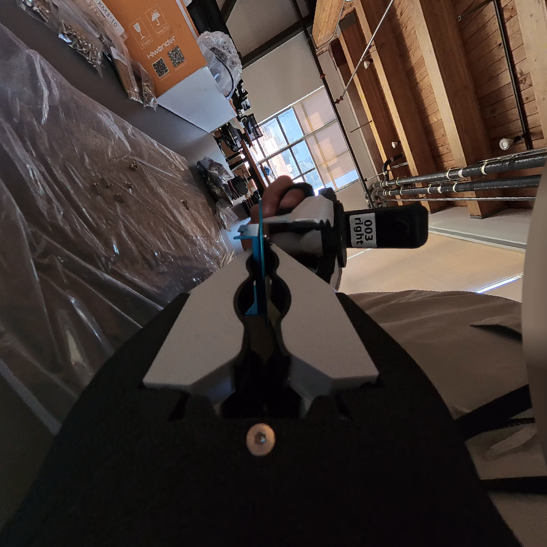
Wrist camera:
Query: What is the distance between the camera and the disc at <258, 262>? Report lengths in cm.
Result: It's about 12.0 cm away.
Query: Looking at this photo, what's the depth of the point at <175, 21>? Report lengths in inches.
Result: 11.2 in from the camera.
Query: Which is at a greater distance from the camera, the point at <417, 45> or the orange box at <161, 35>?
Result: The point at <417, 45> is farther.
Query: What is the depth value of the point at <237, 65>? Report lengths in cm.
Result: 52.6 cm from the camera.
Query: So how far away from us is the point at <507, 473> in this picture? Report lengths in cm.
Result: Somewhere near 17.4 cm.
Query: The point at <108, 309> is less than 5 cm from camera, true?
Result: No.
